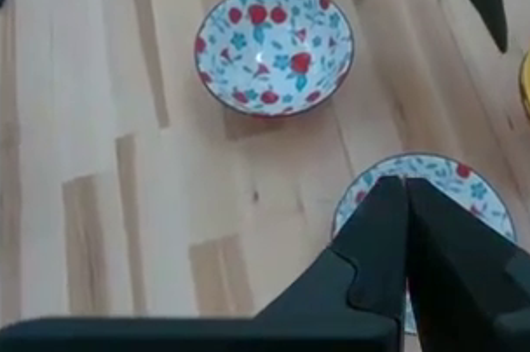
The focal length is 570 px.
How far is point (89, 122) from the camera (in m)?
0.46
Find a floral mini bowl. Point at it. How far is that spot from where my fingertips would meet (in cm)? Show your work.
Where the fingertips would meet: at (404, 194), depth ≈ 10.9 cm
Floral mini bowl: at (274, 40), depth ≈ 48.2 cm
Forward = object depth - fingertip depth = 48.2 - 10.9 = 37.3 cm
Right of the fingertips ≈ -7.4 cm
Down from the fingertips ≈ -6.8 cm
Straight-line distance = sqrt(forward^2 + right^2 + down^2) = sqrt(37.3^2 + (-7.4)^2 + (-6.8)^2) = 38.6 cm
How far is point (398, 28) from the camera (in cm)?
50.8
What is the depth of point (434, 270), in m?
0.08
